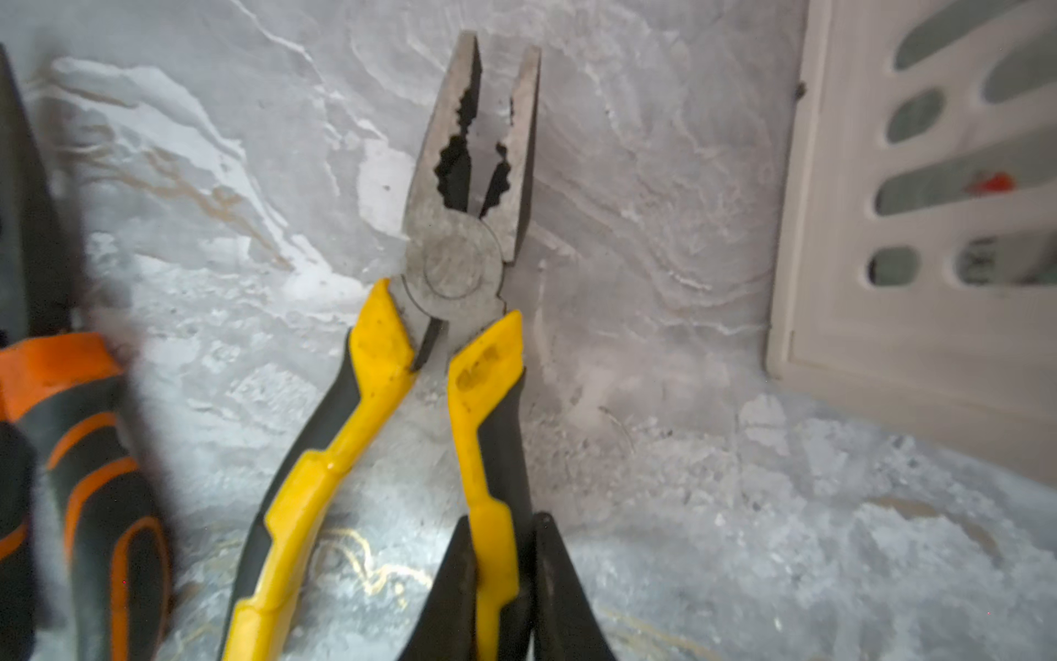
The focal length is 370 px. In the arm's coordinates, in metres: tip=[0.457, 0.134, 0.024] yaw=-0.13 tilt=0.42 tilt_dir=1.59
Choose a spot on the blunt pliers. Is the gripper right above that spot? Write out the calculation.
Blunt pliers: at (508, 590)
Where the gripper would land: (510, 537)
Error right in the image ≈ 0.001 m
Error up in the image ≈ 0.003 m
Image right, in the arm's axes = (cos(yaw), sin(yaw)) = (cos(-0.13), sin(-0.13)) = (0.992, -0.130)
Image up, in the arm's axes = (-sin(yaw), cos(yaw)) = (0.130, 0.992)
Move = error right * image right + error up * image up = 0.001 * (0.992, -0.130) + 0.003 * (0.130, 0.992) = (0.001, 0.003) m
Target = tip + move = (0.457, 0.134) + (0.001, 0.003) = (0.458, 0.137) m
Length of the move = sqrt(0.001^2 + 0.003^2) = 0.003 m
Lined up (within 0.02 m)? 0.003 < 0.02, so yes
